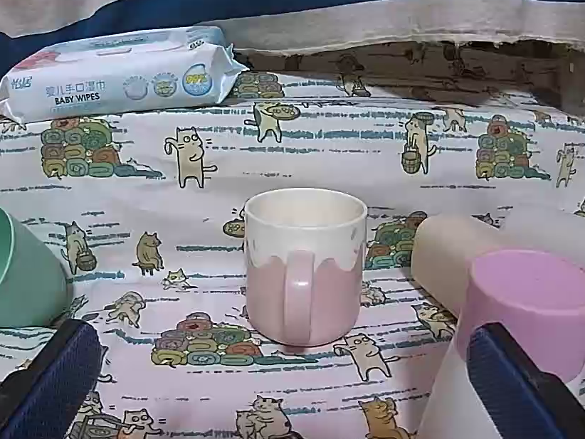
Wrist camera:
Give me the depth of the pink-and-white mug. Report lengths in cm. Round it. Digits only. 26
For a two-finger grasp, how wide is the pink-and-white mug? Report lengths in cm. Round it. Digits only. 7
